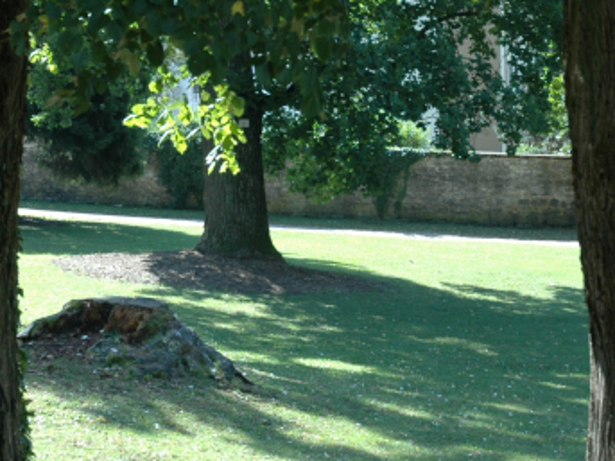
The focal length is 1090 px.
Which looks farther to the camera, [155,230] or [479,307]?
[155,230]

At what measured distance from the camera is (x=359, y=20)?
60.0 feet

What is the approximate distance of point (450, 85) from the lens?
59.3 ft

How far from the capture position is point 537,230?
34.6m

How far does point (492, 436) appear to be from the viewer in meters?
9.84

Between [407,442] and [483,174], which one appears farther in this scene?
[483,174]

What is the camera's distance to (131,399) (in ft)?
33.3

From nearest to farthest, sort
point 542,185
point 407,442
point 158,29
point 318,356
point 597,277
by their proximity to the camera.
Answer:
point 158,29 < point 597,277 < point 407,442 < point 318,356 < point 542,185

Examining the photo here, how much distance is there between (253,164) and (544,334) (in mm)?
7209

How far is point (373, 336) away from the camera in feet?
49.6

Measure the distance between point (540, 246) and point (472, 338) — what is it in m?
14.5

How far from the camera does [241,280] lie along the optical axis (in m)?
19.5

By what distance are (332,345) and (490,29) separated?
25.4 feet

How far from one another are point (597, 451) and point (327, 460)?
4.99 metres

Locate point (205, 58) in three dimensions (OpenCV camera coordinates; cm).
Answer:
(-31, -53, 336)

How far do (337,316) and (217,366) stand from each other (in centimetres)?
571

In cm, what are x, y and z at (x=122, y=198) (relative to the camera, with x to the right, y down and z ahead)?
(-656, -114, 3868)

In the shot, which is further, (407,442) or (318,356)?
(318,356)

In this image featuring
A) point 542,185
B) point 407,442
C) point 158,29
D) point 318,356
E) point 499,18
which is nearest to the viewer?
point 158,29

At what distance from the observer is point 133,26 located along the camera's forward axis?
12.2 feet

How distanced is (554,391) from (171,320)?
428 cm

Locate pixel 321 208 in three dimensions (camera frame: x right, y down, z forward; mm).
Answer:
(485, -723, 36789)

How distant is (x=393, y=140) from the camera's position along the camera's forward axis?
19125 mm
